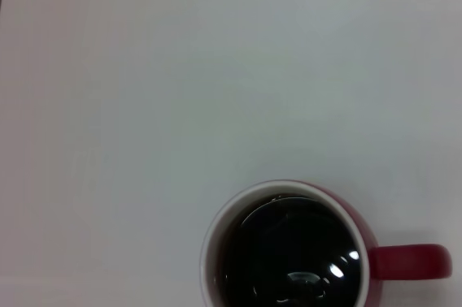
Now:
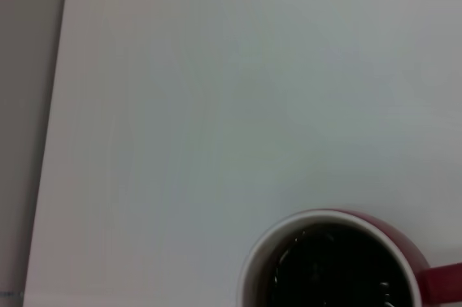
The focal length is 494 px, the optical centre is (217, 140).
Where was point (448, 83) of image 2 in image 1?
[388, 72]
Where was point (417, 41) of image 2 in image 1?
[362, 33]
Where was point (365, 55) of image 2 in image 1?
[315, 45]
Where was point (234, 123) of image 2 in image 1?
[193, 105]
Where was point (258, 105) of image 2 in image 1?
[215, 89]
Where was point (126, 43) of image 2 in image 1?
[85, 25]
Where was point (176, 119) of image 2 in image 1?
[136, 101]
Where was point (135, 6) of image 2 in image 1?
out of view
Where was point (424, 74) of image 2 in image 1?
[367, 63]
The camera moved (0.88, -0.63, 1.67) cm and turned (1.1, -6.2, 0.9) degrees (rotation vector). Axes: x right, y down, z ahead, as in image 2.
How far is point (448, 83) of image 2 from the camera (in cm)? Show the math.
Same point in image 1: (388, 72)
Lens distortion: small
Without the rotation = (388, 72) rotated by (-1.1, 6.2, -0.9) degrees = (449, 76)
Parallax in y = 76 - 83 = -7 px, too small to triangulate
Estimated depth: about 29.1 cm
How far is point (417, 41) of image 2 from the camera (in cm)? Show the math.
Same point in image 1: (362, 33)
Lens distortion: small
Without the rotation = (362, 33) rotated by (-1.1, 6.2, -0.9) degrees = (420, 36)
Parallax in y = 36 - 41 = -5 px, too small to triangulate
Estimated depth: about 30.4 cm
